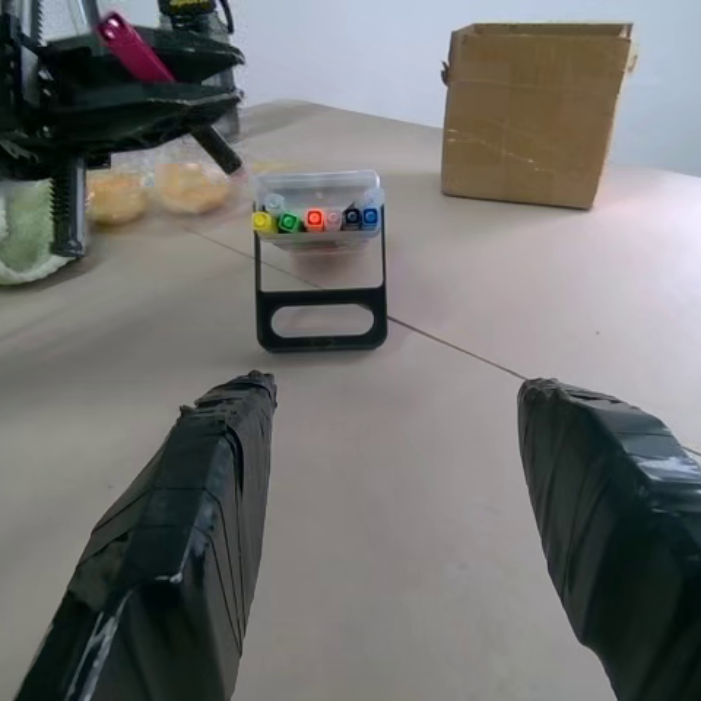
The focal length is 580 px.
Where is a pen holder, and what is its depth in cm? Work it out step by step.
Location: (320, 215)
Endpoints: (317, 172), (323, 349)
Apparent size = sqrt((323 - 317)^2 + (349 - 172)^2) = 177 px
Real size ≈ 10.3 cm
Distance from the camera = focal length * real size / apparent size = 580 * 10.3 / 177 = 33.8 cm
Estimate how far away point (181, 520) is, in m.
0.060
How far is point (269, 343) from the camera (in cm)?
31.6
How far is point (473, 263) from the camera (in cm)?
40.7
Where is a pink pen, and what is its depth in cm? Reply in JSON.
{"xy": [123, 40], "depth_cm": 20.6}
